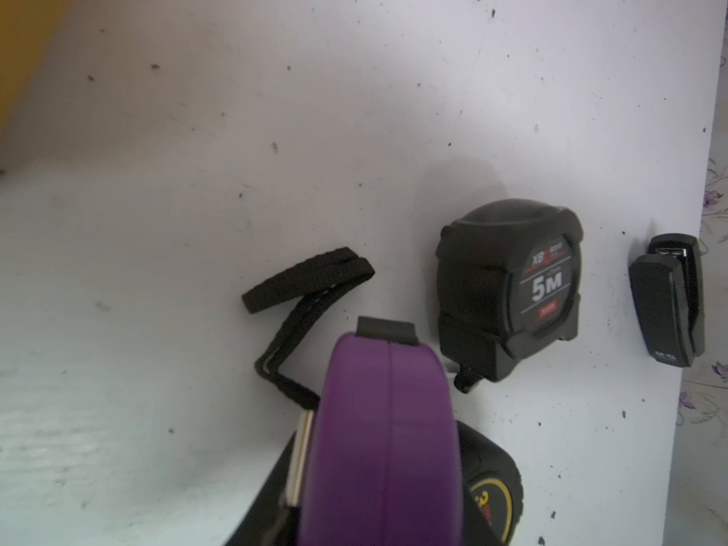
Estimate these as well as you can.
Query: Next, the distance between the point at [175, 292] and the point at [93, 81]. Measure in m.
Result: Taking depth into account, the point at [175, 292] and the point at [93, 81] are 0.060 meters apart.
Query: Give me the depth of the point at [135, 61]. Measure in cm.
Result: The point at [135, 61] sits 8.9 centimeters from the camera.
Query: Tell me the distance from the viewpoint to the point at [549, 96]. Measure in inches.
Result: The point at [549, 96] sits 7.6 inches from the camera.
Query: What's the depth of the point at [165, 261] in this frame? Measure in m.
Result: The camera sees the point at [165, 261] at a depth of 0.096 meters.
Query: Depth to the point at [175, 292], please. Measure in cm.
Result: The distance between the lens and the point at [175, 292] is 9.8 centimeters.
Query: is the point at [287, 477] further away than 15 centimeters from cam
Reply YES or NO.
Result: NO
